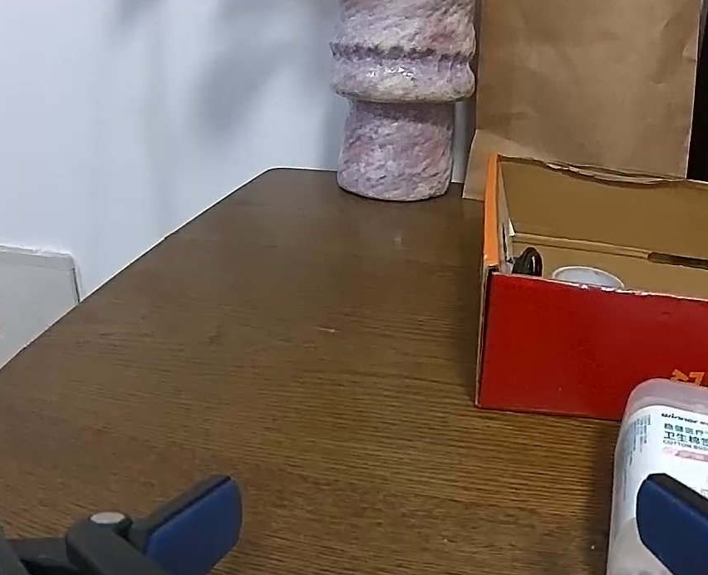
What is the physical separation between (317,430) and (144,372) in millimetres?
107

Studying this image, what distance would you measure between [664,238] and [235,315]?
33.7 cm

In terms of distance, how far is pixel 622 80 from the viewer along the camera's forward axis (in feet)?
1.67

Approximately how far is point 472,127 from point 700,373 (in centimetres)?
42.2

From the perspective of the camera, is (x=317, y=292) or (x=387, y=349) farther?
(x=317, y=292)

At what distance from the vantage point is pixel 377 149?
563 mm

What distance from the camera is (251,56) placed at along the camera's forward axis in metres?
0.68

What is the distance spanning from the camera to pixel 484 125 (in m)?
0.59

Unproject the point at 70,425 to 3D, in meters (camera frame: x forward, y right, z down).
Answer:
(0.278, -0.141, 0.064)

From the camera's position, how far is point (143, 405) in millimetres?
293

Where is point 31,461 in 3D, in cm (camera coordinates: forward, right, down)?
(25.2, -15.2, 7.6)

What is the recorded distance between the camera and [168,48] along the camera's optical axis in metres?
0.70

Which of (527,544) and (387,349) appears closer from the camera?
(527,544)

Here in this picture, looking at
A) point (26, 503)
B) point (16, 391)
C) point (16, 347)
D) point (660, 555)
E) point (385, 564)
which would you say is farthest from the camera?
point (16, 347)

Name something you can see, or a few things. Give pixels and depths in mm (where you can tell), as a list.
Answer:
- brown paper bag [585,54]: 516 mm
- brown wooden table [295,354]: 337 mm
- cotton swab box [689,479]

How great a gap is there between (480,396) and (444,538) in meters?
0.09

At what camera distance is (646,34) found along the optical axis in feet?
1.61

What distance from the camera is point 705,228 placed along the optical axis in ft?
1.46
